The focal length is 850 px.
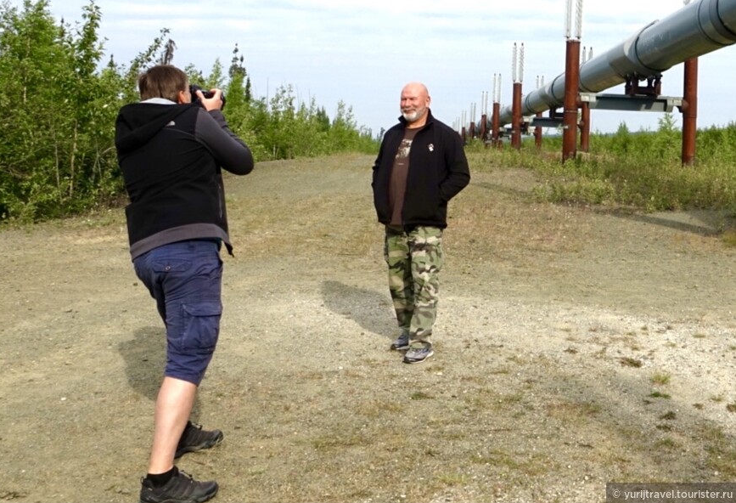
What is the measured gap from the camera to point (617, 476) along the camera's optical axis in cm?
368

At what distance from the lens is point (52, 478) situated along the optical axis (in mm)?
3831

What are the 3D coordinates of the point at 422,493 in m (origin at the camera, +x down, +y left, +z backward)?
(1.01, -0.23, -3.54)

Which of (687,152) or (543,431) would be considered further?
(687,152)

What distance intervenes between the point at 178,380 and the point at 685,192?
11.5 metres

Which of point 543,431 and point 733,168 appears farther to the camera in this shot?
point 733,168

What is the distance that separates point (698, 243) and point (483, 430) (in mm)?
7099

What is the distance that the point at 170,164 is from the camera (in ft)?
11.2

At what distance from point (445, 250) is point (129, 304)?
4040mm

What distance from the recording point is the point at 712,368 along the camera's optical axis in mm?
5368

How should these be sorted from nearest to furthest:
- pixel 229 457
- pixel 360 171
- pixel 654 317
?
pixel 229 457 < pixel 654 317 < pixel 360 171

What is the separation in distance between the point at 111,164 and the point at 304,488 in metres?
12.3

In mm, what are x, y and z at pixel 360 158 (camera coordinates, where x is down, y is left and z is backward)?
(-2637, 217, -24109)

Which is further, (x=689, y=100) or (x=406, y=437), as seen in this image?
(x=689, y=100)

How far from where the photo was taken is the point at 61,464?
399cm

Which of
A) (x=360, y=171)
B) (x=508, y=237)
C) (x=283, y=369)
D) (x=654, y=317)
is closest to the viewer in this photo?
(x=283, y=369)

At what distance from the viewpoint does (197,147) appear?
3439 millimetres

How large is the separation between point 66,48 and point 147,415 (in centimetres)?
1030

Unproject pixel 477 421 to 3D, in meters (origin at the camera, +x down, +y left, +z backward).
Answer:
(0.88, -0.57, -4.40)

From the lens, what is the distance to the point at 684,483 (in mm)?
3624

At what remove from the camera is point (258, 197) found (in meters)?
15.4

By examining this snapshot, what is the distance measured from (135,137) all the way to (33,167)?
11.3 meters

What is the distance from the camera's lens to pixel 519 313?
699cm
